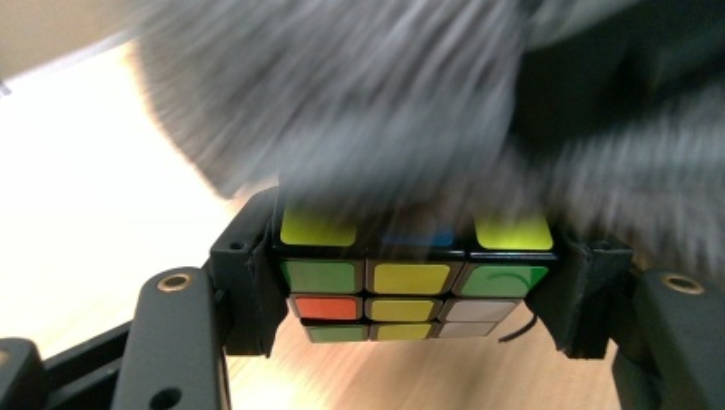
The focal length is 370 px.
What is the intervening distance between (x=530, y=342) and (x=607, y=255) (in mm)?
106

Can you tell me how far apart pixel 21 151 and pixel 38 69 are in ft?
4.219

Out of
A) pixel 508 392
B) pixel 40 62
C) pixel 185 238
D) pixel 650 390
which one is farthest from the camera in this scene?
pixel 40 62

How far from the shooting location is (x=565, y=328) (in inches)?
3.18

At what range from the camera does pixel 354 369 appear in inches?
6.35

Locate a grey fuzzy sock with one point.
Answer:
[359,94]

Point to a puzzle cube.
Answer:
[412, 277]

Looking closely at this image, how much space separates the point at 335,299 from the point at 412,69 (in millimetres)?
59

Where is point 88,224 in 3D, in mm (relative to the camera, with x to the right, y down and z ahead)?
(-177, 13, 238)

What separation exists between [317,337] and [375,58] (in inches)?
3.48

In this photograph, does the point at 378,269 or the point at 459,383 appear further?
the point at 459,383

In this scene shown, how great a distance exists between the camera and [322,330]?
0.111 m

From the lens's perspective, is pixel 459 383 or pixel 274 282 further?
pixel 459 383

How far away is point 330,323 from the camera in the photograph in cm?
10.9

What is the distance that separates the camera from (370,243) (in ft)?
0.269

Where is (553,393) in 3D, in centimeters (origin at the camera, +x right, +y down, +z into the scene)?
(7.7, 7.6, 14.8)

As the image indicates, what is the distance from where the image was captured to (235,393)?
6.26 inches

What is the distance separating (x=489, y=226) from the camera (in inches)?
3.28

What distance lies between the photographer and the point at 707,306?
61mm
